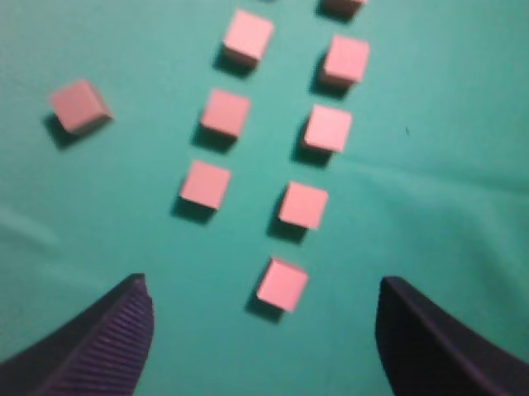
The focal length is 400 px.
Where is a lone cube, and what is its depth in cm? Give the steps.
Location: (79, 106)
Edges: (59, 120), (100, 95)
Size in pixels = √((100 - 59)² + (120 - 95)²) = 48 px
Physical size ≈ 3.6 cm
Depth = focal length × physical size / size in pixels = 400 × 3.6 / 48 = 30.0 cm
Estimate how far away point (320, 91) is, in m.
0.343
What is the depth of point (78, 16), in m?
0.340
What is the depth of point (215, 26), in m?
0.344
